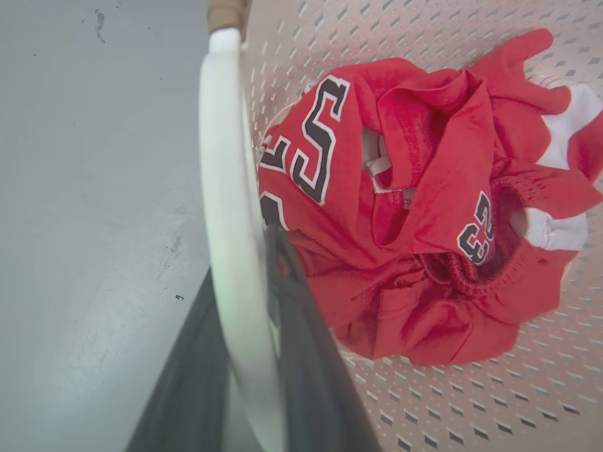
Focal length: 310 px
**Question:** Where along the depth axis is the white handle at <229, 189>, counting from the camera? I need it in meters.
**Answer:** It's about 0.07 m away.

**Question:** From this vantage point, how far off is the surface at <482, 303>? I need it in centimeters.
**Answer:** The depth is 21 cm.

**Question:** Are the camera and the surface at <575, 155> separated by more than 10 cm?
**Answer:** yes

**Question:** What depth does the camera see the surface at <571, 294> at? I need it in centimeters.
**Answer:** Maybe 26 cm.

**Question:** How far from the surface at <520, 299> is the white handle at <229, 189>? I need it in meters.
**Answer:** They're about 0.23 m apart.

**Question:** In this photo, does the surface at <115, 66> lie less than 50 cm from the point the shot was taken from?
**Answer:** yes

